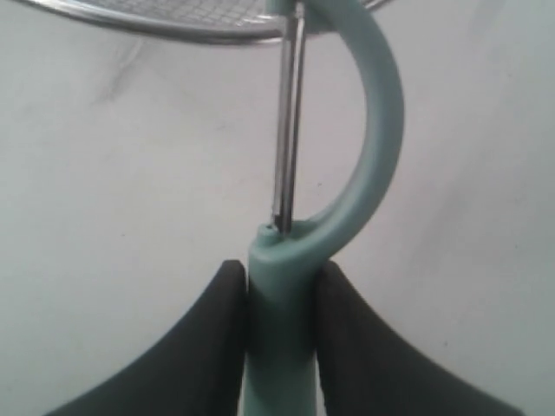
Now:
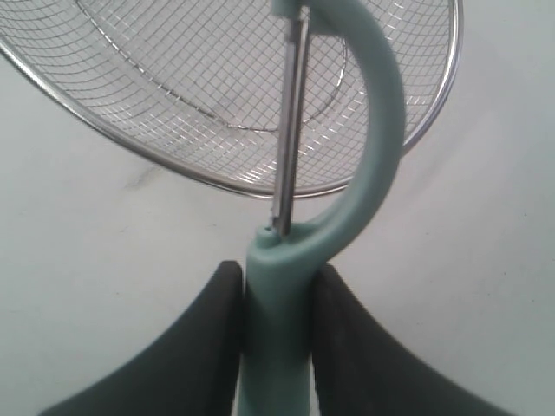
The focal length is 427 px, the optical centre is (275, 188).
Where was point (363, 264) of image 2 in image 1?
[420, 144]
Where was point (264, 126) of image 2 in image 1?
out of view
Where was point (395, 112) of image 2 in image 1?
moved
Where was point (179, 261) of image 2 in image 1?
[183, 181]
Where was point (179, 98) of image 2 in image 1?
out of view
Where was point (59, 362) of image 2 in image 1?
[67, 324]
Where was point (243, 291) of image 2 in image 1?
on the gripper
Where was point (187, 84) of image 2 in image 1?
out of view
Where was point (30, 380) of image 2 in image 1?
[38, 349]
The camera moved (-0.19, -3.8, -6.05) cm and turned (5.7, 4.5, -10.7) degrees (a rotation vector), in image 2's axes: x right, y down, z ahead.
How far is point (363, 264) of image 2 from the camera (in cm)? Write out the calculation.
Same point in image 1: (420, 144)
Lens distortion: small
Corrected for the turn = (420, 144) rotated by (-5.7, -4.5, 10.7) degrees = (385, 211)
Disparity in y = 211 - 264 = -53 px
Pixels from centre = 211 - 188 = 23 px
Depth = (focal length · move down - pixels from centre · move ahead) / disparity = (427 · (-3.8) - 23 · (-6.05)) / (-53) = (-1622.6 - (-139.15)) / (-53) = -1483.45 / (-53) = 28.0 cm
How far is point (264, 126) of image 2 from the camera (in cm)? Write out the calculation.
Same point in image 1: out of view, so can't triangulate
Depth ≈ 27.6 cm
